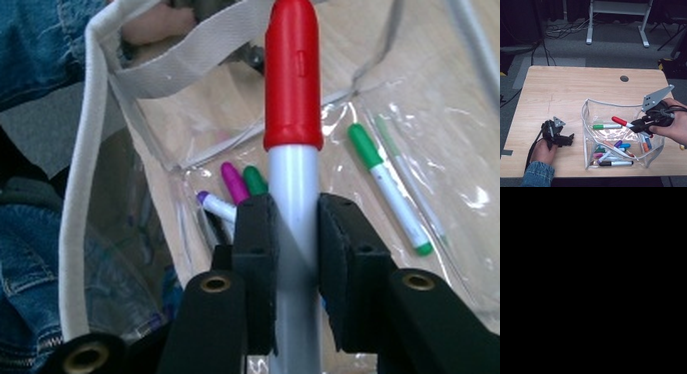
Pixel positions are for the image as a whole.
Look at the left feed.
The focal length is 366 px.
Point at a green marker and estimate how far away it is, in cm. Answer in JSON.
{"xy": [390, 185], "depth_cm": 32.6}
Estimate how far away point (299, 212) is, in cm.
10.7
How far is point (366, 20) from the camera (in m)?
0.389
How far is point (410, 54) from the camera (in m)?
0.376
